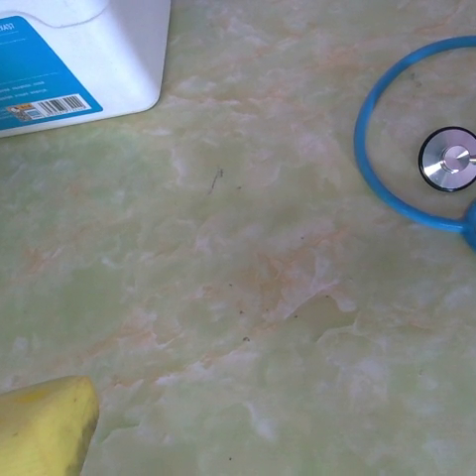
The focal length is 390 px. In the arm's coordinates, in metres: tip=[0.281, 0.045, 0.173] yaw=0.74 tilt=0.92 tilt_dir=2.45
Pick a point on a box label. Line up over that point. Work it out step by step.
Box label: pixel (16, 84)
Spot straight below the gripper: (335, 415)
Offset right in the image ~ -0.240 m
Offset up in the image ~ 0.255 m
Image right, in the arm's axes = (cos(yaw), sin(yaw)) = (cos(0.74), sin(0.74)) = (0.738, 0.674)
Image up, in the arm's axes = (-sin(yaw), cos(yaw)) = (-0.674, 0.738)
Move = offset right * image right + offset up * image up = -0.240 * (0.738, 0.674) + 0.255 * (-0.674, 0.738) = (-0.349, 0.026) m
Target = tip + move = (0.281, 0.045) + (-0.349, 0.026) = (-0.068, 0.071) m
Length of the move = sqrt((-0.349)**2 + 0.026**2) = 0.350 m
Lined up to begin with (within 0.02 m)? 0.350 >= 0.02, so no
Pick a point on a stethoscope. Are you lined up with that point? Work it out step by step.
Stethoscope: pixel (452, 158)
Spot straight below the gripper: (335, 415)
Offset right in the image ~ 0.096 m
Offset up in the image ~ 0.160 m
Image right, in the arm's axes = (cos(yaw), sin(yaw)) = (cos(0.74), sin(0.74)) = (0.738, 0.674)
Image up, in the arm's axes = (-sin(yaw), cos(yaw)) = (-0.674, 0.738)
Move = offset right * image right + offset up * image up = 0.096 * (0.738, 0.674) + 0.160 * (-0.674, 0.738) = (-0.037, 0.183) m
Target = tip + move = (0.281, 0.045) + (-0.037, 0.183) = (0.244, 0.228) m
Length of the move = sqrt((-0.037)**2 + 0.183**2) = 0.187 m
Lined up (within 0.02 m)? 0.187 >= 0.02, so no
